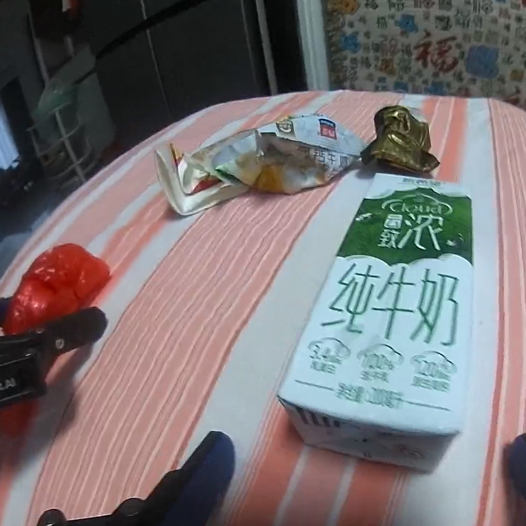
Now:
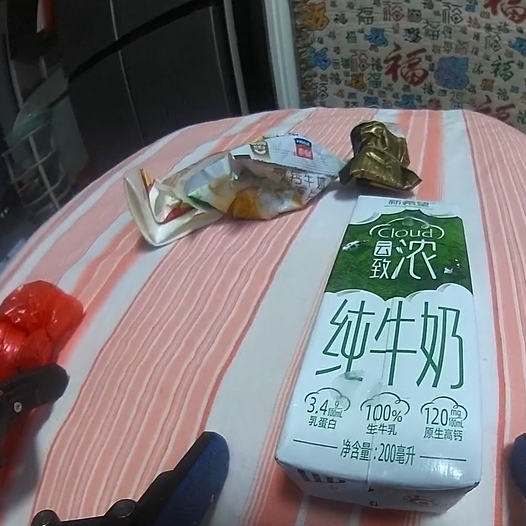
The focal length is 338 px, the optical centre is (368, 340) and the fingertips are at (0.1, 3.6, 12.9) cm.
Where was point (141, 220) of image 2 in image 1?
[169, 191]
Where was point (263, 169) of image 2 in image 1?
[288, 147]
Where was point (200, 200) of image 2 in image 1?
[227, 173]
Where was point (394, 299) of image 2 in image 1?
[398, 265]
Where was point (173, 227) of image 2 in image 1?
[200, 198]
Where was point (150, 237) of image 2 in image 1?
[178, 207]
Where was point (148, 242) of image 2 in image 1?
[176, 211]
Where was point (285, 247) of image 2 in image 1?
[306, 220]
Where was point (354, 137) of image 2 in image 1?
[377, 120]
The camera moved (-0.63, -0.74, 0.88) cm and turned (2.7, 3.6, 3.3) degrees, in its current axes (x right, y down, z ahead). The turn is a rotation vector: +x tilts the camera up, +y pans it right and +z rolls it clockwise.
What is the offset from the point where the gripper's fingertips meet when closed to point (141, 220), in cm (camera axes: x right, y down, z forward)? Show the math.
Same point in image 1: (169, 191)
Lens distortion: too large to triangulate
Depth by eye ≈ 17.1 cm
Right of the camera ≈ -14.6 cm
Down from the camera ≈ -7.7 cm
From the fingertips = (right, down, depth) - fingertips = (-14.6, -7.7, 17.1) - (0.1, 3.6, 12.9) = (-14.7, -11.3, 4.2) cm
Between the fingers? no
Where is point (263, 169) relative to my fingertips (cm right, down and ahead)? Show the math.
Same point in image 1: (288, 147)
Lens distortion: too large to triangulate
Depth by eye ≈ 17.3 cm
Right of the camera ≈ -6.1 cm
Down from the camera ≈ -10.0 cm
From the fingertips = (right, down, depth) - fingertips = (-6.1, -10.0, 17.3) - (0.1, 3.6, 12.9) = (-6.2, -13.6, 4.4) cm
Between the fingers? no
